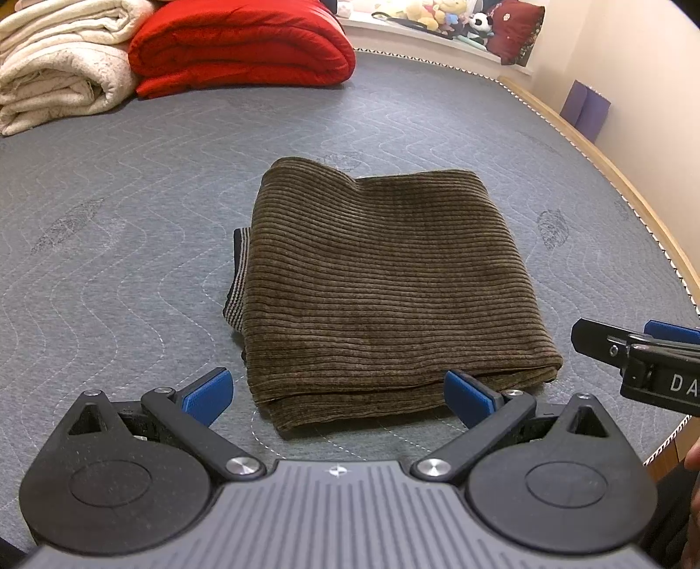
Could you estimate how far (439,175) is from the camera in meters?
0.378

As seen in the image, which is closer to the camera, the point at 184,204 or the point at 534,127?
the point at 184,204

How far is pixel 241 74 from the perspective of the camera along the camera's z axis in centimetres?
67.0

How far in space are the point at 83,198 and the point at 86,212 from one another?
45 millimetres

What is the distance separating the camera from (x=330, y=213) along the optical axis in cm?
33.2

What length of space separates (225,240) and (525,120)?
115.5 centimetres

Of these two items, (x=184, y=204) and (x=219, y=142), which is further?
(x=219, y=142)

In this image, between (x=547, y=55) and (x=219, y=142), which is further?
(x=547, y=55)

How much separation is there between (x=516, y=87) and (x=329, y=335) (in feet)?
5.312

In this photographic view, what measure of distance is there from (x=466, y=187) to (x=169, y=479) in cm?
41.3

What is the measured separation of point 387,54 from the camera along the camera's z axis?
3.811ft

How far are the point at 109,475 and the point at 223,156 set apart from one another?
0.540 metres

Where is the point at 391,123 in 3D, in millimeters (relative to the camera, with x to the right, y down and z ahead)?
(115, -386, 662)

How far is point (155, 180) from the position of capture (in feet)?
1.426

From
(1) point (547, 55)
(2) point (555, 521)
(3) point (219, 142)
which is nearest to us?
(2) point (555, 521)

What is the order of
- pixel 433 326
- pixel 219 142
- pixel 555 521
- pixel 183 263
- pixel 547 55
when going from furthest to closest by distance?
pixel 547 55, pixel 219 142, pixel 183 263, pixel 433 326, pixel 555 521

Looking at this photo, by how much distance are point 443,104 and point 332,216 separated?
2.510 ft

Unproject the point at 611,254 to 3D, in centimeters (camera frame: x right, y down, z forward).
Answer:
(58.7, -8.5, 52.1)

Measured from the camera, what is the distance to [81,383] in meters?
0.244

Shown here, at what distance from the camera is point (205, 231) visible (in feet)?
1.271

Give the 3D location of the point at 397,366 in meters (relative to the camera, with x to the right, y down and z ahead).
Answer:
(0.045, 0.058, 0.253)

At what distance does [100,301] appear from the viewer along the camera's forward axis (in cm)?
30.1

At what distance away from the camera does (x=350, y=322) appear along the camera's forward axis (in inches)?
10.61
